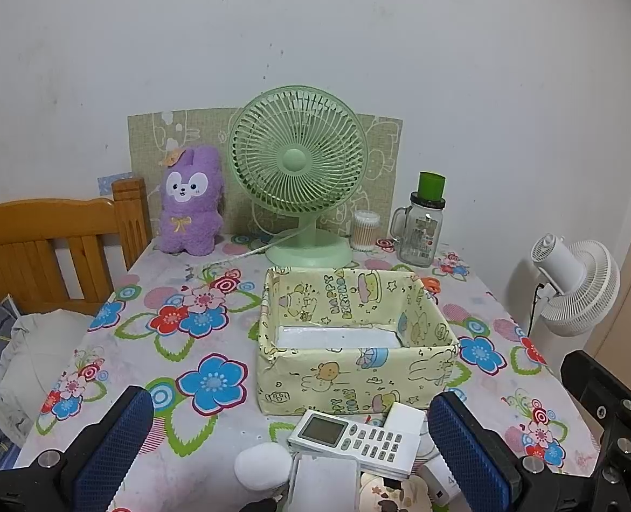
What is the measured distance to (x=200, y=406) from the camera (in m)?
0.317

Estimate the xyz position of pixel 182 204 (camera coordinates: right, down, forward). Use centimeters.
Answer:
(-25.2, -10.3, 59.6)

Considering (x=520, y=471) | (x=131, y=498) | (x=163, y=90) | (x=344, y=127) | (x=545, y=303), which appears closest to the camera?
(x=520, y=471)

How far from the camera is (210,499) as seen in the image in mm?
221

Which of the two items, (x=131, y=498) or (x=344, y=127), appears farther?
(x=344, y=127)

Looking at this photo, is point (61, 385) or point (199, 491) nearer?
point (199, 491)

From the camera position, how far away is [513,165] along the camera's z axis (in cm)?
73.6

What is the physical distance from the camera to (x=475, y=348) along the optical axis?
0.438m

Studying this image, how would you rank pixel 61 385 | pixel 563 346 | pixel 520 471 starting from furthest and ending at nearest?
1. pixel 563 346
2. pixel 61 385
3. pixel 520 471

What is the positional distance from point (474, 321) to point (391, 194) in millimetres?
358

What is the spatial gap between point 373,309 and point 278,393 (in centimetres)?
18.8

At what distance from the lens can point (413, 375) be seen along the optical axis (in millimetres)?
297

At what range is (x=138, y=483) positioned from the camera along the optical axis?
219 millimetres

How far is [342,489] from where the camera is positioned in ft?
0.701

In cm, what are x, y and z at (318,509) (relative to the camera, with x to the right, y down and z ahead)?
(0.6, 18.8, 19.6)

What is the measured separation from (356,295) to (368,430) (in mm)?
185

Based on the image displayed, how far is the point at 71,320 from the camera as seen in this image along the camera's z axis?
49.6 centimetres

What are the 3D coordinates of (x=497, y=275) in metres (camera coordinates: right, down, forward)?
(0.541, 0.043, 0.881)

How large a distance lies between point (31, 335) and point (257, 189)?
50.4 centimetres

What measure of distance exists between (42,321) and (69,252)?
255 millimetres

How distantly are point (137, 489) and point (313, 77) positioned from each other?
0.724 meters

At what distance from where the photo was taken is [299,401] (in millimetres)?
303

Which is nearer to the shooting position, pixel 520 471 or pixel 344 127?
pixel 520 471
